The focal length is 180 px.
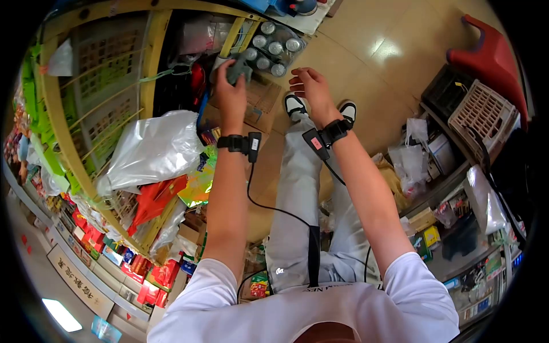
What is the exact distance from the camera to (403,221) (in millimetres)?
605

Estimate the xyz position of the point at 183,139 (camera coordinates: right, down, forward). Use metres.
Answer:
(-0.184, -0.045, 0.332)

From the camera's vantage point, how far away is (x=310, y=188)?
1.838 feet

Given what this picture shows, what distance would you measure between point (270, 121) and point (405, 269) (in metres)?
0.54

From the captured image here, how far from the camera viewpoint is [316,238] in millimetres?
434

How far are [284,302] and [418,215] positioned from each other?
729 mm

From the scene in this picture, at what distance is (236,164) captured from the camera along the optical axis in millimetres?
360

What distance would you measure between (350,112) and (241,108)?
651 mm

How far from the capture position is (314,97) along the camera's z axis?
0.33m

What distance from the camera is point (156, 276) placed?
5.647 ft

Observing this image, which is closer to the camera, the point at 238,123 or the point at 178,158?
the point at 178,158

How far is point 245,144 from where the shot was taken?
1.249 feet

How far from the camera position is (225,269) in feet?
0.81

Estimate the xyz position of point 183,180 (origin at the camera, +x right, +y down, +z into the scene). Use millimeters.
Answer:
(-363, 80, 658)

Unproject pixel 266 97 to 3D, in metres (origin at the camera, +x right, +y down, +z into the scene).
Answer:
(-0.020, -0.247, 0.651)

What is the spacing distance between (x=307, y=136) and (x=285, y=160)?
0.851 feet

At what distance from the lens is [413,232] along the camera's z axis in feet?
2.02

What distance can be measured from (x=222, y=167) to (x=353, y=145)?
26.1cm

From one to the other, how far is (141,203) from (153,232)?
357 millimetres
